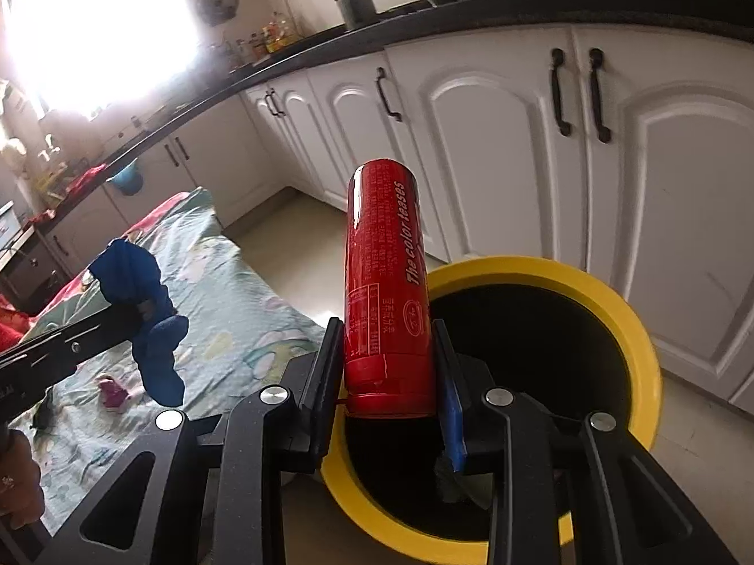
How wide do my fingers need to spread to hold the red cylindrical can?
A) 10.4 cm
B) 2.6 cm
C) 1.3 cm
D) 5.2 cm
B) 2.6 cm
Say how far the yellow-rimmed bin at (552, 333) is from the blue glove at (127, 272).
A) 7.5 cm
B) 16.3 cm
C) 76.8 cm
D) 35.4 cm
D) 35.4 cm
In this image, which is closer: the blue glove or the yellow-rimmed bin?
A) the yellow-rimmed bin
B) the blue glove
B) the blue glove
What's the camera depth reading for the red cylindrical can?
A) 5.0 cm
B) 9.0 cm
B) 9.0 cm
